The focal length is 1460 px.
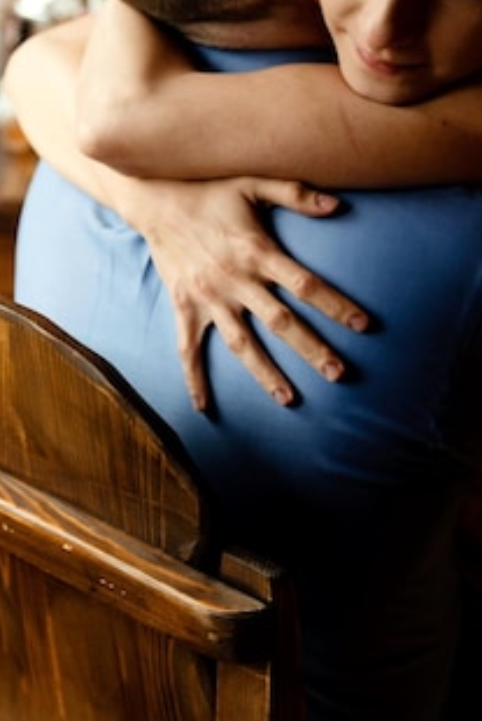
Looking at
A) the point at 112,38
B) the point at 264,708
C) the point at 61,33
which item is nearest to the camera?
the point at 264,708

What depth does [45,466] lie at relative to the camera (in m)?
0.84

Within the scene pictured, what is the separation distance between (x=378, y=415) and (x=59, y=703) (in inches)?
11.1

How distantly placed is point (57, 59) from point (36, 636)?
1.52ft

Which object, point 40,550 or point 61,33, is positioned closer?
point 40,550

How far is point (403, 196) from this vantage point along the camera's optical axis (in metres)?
0.86

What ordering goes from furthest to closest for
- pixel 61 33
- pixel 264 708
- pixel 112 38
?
1. pixel 61 33
2. pixel 112 38
3. pixel 264 708

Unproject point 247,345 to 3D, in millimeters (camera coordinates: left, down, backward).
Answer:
(-4, -9, -896)

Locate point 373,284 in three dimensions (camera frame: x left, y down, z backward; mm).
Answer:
(-77, -44, -842)

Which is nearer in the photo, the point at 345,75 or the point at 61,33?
the point at 345,75

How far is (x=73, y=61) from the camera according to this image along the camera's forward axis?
1144 mm

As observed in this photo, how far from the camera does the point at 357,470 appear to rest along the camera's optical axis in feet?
3.00

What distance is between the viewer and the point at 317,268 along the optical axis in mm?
870

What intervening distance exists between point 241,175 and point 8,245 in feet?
2.90

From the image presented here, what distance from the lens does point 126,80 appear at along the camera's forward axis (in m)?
0.95

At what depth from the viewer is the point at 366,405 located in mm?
880

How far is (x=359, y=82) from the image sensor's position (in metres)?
0.88

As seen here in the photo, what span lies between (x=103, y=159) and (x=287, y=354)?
0.64 ft

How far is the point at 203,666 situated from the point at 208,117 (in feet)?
1.10

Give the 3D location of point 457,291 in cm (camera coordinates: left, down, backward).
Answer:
(-12, -4, -83)

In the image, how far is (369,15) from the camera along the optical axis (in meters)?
0.84

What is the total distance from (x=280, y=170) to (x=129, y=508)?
229mm
